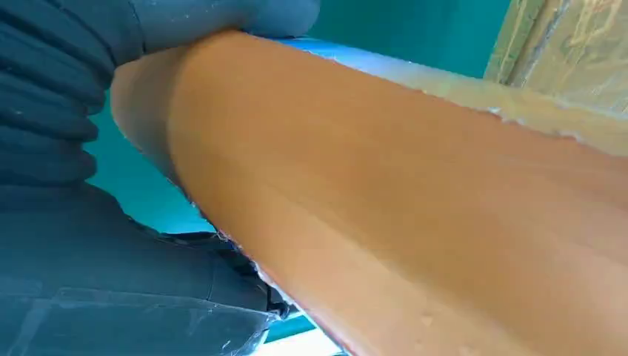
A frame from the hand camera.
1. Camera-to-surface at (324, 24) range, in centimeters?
roughly 21.1 cm
